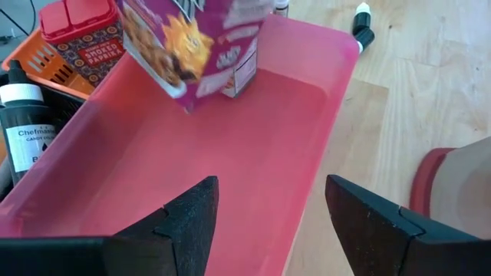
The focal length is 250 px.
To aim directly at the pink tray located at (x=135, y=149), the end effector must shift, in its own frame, down.
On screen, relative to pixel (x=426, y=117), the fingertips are lower.
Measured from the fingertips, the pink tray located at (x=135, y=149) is 18 cm away.
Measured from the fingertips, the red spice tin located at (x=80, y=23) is 22 cm away.
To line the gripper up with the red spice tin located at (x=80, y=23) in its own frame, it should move 15 cm left and 8 cm up.
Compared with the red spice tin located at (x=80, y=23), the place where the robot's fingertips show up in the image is lower.
